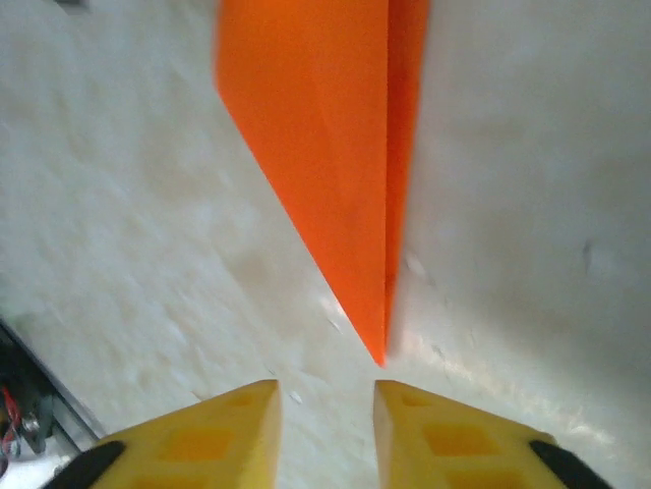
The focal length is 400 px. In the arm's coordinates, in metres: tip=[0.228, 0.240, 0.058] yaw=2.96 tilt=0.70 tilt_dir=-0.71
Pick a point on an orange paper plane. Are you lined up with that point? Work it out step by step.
Orange paper plane: pixel (317, 76)
Going straight down, the gripper lands at: (418, 337)
Error right in the image ≈ -0.041 m
Error up in the image ≈ 0.091 m
Image right, in the arm's axes = (cos(yaw), sin(yaw)) = (cos(2.96), sin(2.96)) = (-0.984, 0.181)
Image up, in the arm's axes = (-sin(yaw), cos(yaw)) = (-0.181, -0.984)
Move = error right * image right + error up * image up = -0.041 * (-0.984, 0.181) + 0.091 * (-0.181, -0.984) = (0.024, -0.097) m
New position = tip + move = (0.228, 0.240) + (0.024, -0.097) = (0.252, 0.143) m
Length of the move = sqrt(0.024^2 + (-0.097)^2) = 0.100 m
Lined up (within 0.02 m)? 0.100 >= 0.02, so no
